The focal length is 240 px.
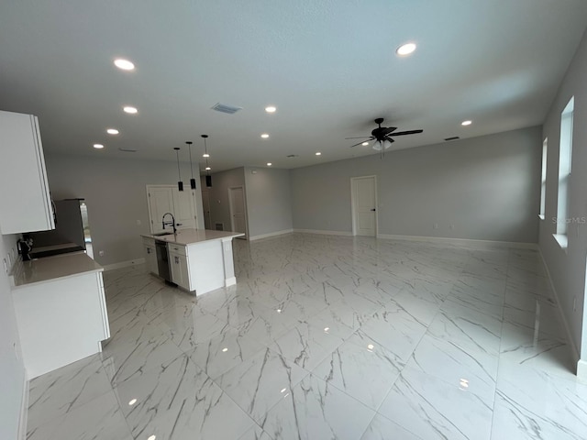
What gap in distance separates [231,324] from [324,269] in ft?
7.89

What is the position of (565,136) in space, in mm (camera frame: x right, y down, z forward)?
(3344, -1032, 2994)

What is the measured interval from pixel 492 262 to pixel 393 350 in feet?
12.5

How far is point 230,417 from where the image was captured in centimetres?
165

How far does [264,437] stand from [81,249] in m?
3.98

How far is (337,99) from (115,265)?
20.0 ft

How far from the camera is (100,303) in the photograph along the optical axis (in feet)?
8.27

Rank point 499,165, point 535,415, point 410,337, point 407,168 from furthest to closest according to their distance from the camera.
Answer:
1. point 407,168
2. point 499,165
3. point 410,337
4. point 535,415

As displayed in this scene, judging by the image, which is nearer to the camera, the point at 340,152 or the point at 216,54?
the point at 216,54

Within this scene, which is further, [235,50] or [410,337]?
[410,337]

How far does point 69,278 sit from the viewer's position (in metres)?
2.35

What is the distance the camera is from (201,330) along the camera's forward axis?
2.81 m

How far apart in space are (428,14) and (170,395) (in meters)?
3.37

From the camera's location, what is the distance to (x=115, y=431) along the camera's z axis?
1.60m

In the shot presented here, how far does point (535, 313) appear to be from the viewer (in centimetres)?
279

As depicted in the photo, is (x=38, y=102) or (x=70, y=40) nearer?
(x=70, y=40)

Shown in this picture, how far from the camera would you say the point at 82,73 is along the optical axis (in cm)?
220

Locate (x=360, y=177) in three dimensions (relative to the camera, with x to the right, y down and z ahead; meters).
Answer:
(2.21, -1.40, 7.98)

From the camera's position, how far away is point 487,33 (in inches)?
76.5

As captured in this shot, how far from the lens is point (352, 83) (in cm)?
269

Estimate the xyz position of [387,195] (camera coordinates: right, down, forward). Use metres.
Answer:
(2.88, -0.74, 7.45)

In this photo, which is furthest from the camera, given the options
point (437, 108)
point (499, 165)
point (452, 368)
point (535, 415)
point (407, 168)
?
point (407, 168)

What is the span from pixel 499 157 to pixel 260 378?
266 inches
